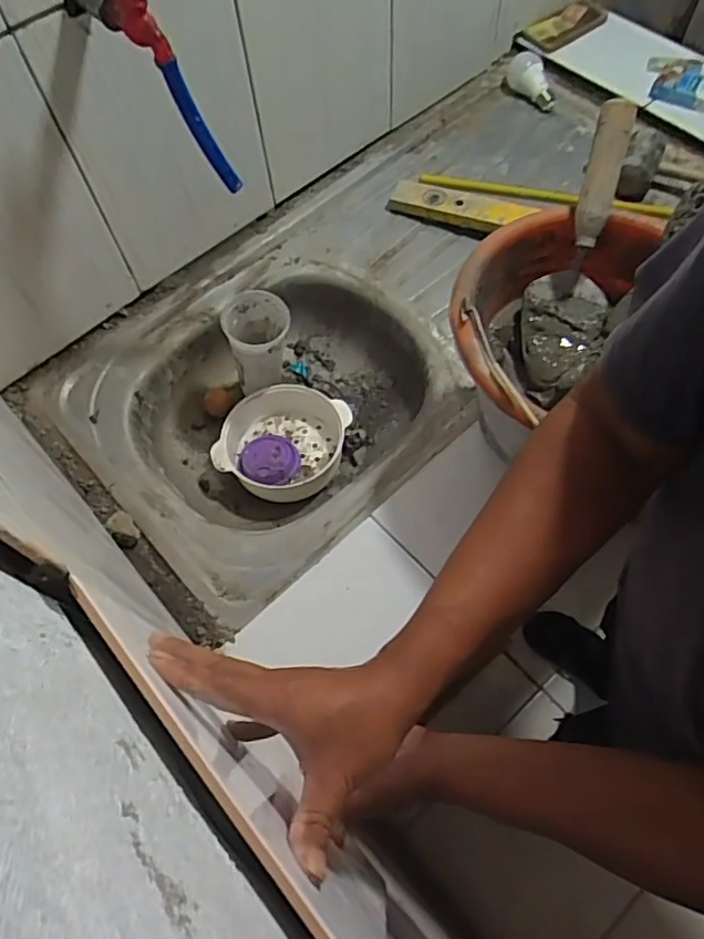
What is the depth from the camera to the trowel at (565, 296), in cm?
66.3
